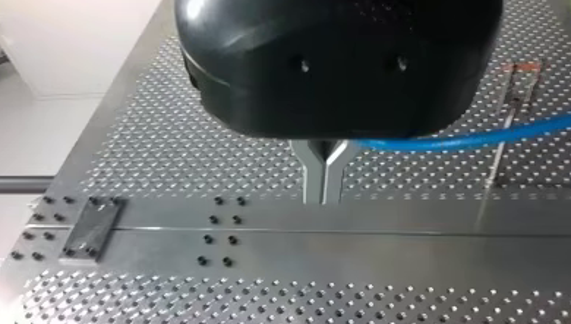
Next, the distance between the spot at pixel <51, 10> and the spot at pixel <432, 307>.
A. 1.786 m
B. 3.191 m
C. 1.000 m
A. 1.786 m
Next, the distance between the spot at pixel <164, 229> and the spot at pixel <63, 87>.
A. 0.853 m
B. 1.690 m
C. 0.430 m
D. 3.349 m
B. 1.690 m
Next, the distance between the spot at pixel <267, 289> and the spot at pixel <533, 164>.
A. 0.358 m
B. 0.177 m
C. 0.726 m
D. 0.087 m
A. 0.358 m
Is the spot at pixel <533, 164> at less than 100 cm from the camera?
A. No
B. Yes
B. Yes
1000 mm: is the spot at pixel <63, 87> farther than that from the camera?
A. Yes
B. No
A. Yes
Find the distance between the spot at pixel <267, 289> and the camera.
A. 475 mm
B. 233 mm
A. 475 mm
